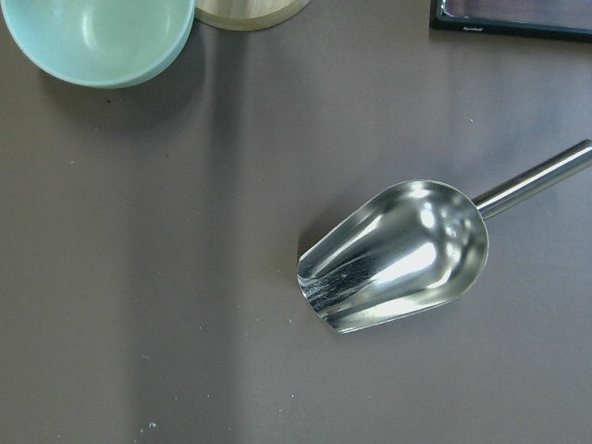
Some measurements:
Input: Camera-to-point at x=384, y=126 range? No need to be exact. Tell me briefly.
Output: Its depth is about 355 mm.
Input: Camera-to-point at x=462, y=283 range? No need to be exact. Tell me briefly.
Output: Its depth is about 319 mm.
Input: Camera-to-point at x=4, y=55 range? No need to be exact. Tell me briefly.
Output: Its depth is about 348 mm.
Input: Camera-to-point at x=458, y=250 range? No need to be exact. Tell me briefly.
Output: Its depth is about 324 mm.
Input: Camera-to-point at x=489, y=337 range? No need to be exact. Tell me briefly.
Output: Its depth is about 360 mm.
